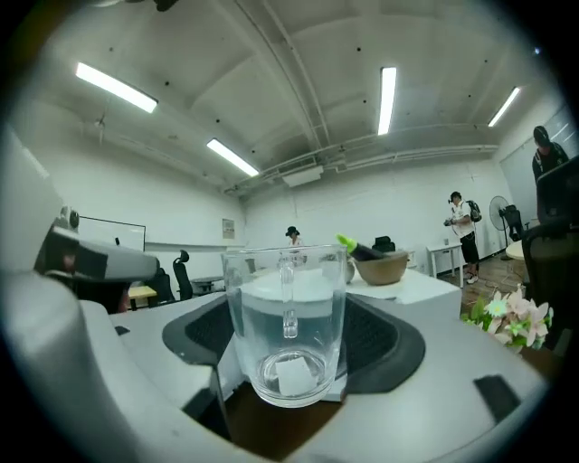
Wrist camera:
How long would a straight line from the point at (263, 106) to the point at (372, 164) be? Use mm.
2532
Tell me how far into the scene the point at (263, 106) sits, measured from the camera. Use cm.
187.9
